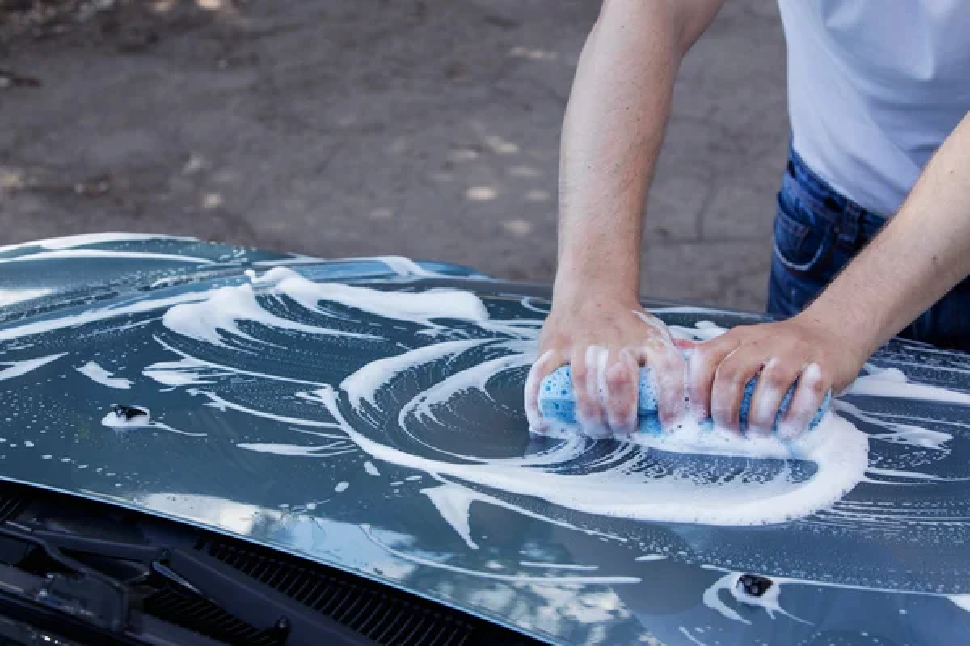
Estimate the camera's range to the surface at <4, 273>. Round it. Write numbers in words. one hundred sixty-two centimetres
What's the straight distance from the blue sponge near <645, 401> over to the surface at <915, 78>? Round it. Write numbers in words. forty-three centimetres
The surface at <915, 78> — depth? Round it. Write numbers in words. one hundred fifty-two centimetres
The blue sponge near <645, 401>: less than 80 centimetres from camera? Reply YES or NO. NO
Looking at this photo, what's the depth of the surface at <773, 344>? Round it. Write numbers in words. one hundred twenty-eight centimetres
